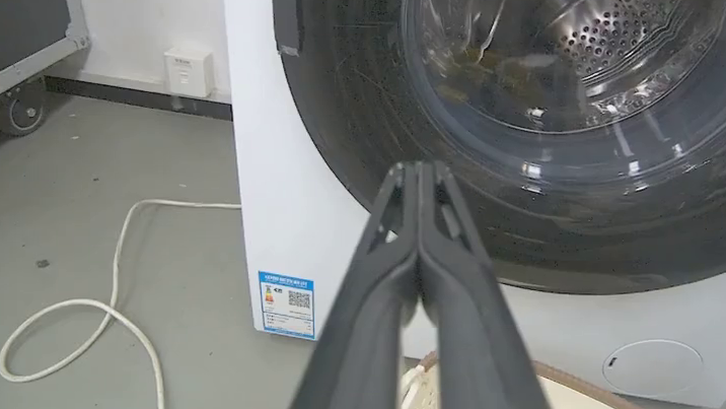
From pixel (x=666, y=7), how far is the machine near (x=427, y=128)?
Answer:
approximately 0.232 m
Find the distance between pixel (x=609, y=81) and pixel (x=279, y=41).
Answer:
approximately 0.295 m
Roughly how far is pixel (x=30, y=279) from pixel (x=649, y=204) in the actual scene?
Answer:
approximately 0.851 m
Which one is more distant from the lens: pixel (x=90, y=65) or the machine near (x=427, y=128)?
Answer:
pixel (x=90, y=65)
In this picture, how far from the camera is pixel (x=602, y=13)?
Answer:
approximately 0.389 m
